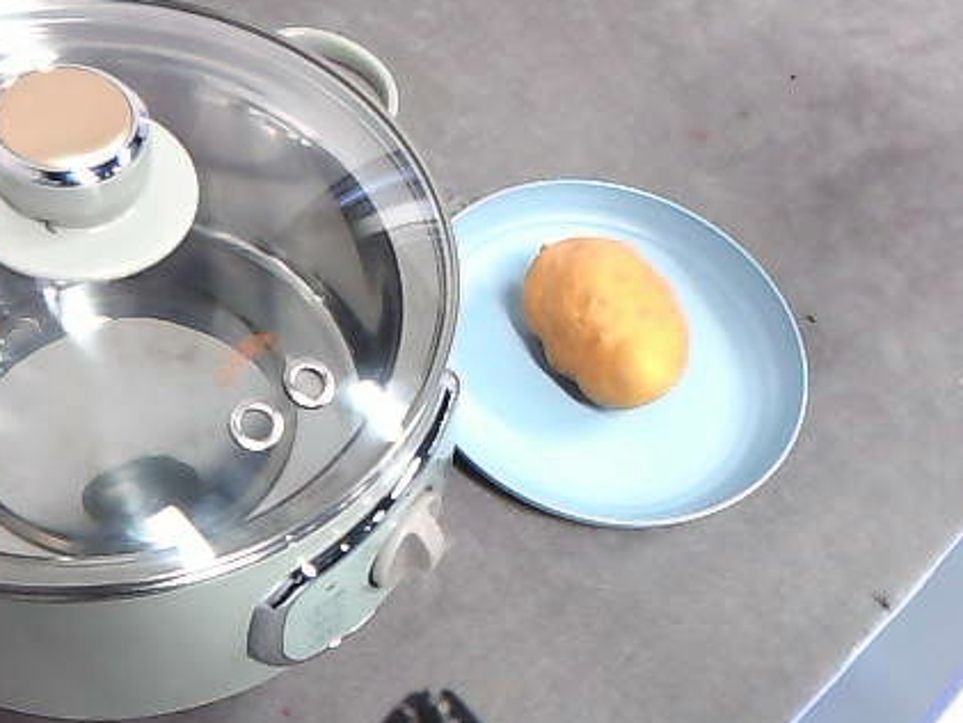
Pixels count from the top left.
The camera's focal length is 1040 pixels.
(1) Turn the picture a full 360 degrees. Is the rounded golden-brown potato now to the left or right of the lid?
Solution: right
(2) Seen from the reverse side of a transparent slide of this photo, which side of the lid is the rounded golden-brown potato on: right or left?
Solution: left
(3) In a camera frame with z pointing forward, is the z-offset from the lid to the rounded golden-brown potato negative or positive?
Solution: positive
